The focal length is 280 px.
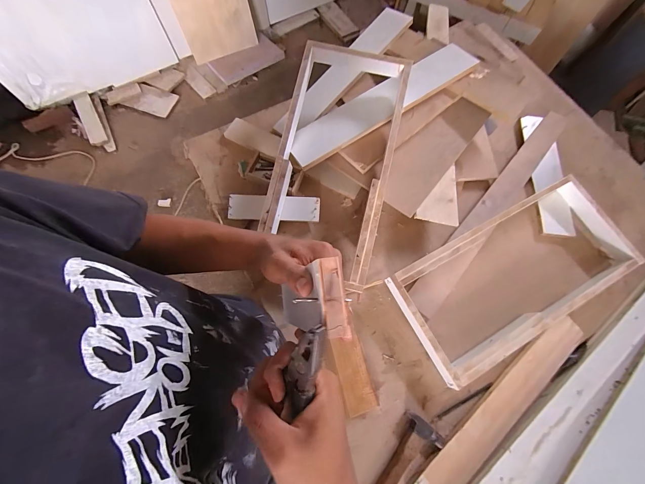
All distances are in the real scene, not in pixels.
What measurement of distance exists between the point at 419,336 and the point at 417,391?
124 millimetres

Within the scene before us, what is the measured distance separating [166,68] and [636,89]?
2.775 meters

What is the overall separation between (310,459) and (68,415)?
162 millimetres

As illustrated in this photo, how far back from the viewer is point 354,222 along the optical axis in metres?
0.786

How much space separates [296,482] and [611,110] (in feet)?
8.671

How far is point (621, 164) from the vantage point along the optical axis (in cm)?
85.1

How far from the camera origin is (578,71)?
1.763m

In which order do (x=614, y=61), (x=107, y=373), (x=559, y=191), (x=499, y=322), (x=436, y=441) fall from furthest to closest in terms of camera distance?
(x=614, y=61) > (x=559, y=191) > (x=499, y=322) > (x=436, y=441) > (x=107, y=373)

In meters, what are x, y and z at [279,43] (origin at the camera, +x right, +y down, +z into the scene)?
(-0.275, -1.262, 1.799)

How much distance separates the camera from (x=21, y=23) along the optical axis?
1.273 m

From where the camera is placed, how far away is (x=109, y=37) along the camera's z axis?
1461mm

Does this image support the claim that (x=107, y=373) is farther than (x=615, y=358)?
No

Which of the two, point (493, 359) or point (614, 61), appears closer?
point (493, 359)

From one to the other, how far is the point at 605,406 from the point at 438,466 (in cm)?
39.8

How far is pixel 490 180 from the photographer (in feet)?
2.675

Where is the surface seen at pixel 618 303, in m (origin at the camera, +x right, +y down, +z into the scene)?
(0.748, 0.155, 0.715)

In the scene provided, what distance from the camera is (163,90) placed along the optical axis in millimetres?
1639

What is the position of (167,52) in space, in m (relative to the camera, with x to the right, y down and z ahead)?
(-0.881, -1.080, 1.613)

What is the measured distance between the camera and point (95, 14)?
138.2 cm

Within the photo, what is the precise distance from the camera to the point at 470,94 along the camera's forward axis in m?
0.791

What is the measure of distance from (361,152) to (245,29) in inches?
55.32

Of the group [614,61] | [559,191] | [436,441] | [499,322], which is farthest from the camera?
[614,61]

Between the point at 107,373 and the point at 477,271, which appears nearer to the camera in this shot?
the point at 107,373
